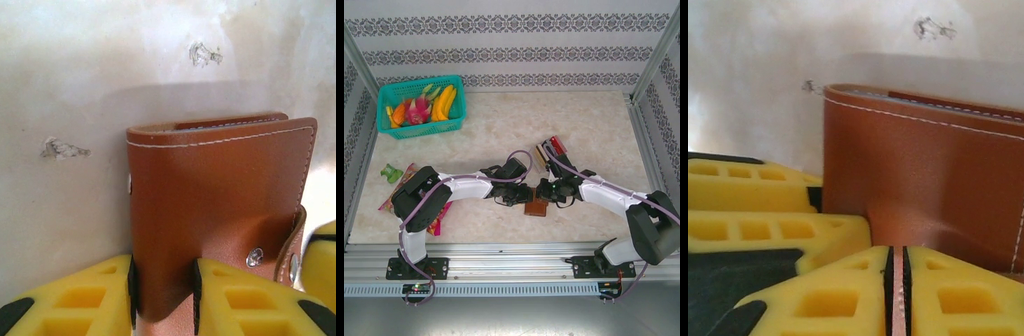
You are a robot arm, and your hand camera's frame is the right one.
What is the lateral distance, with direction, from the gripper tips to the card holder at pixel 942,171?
1.2 centimeters right.
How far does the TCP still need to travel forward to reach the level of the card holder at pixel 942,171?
1.7 centimeters.
